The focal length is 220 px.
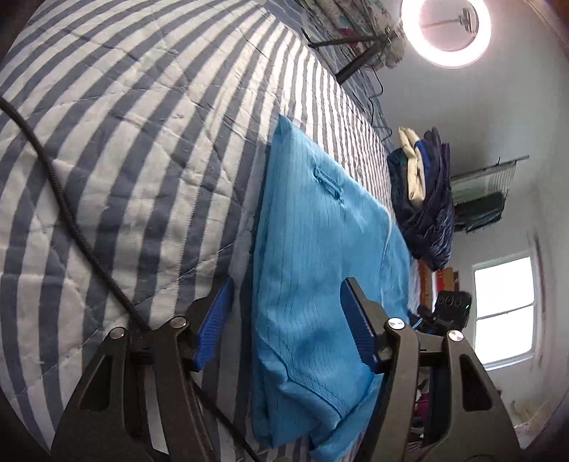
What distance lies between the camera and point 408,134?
530 mm

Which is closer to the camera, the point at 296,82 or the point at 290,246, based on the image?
the point at 290,246

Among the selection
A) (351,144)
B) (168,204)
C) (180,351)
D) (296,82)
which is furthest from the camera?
(351,144)

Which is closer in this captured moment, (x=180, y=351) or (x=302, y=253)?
(x=180, y=351)

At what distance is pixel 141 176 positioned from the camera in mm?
85

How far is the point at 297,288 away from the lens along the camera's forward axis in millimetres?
130

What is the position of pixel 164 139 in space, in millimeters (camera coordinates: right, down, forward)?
(-64, -46, 97)

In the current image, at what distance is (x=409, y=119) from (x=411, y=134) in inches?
53.17

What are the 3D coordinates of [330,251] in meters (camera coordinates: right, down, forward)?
(0.033, 0.019, 0.158)

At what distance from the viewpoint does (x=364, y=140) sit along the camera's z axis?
16.37 inches

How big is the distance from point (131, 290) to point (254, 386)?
9.2 cm

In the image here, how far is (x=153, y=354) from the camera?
0.183 feet

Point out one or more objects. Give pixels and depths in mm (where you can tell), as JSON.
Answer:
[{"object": "ring light", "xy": [446, 30]}, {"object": "black cable", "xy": [71, 220]}, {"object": "striped quilt", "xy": [124, 141], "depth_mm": 78}, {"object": "bright blue garment", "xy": [313, 248], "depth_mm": 144}]

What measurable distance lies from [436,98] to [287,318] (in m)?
1.94

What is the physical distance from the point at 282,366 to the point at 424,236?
0.46 meters

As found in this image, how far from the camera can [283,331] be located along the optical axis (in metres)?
0.12

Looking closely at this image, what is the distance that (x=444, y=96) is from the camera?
3.793 feet

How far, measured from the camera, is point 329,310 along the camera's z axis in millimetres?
148
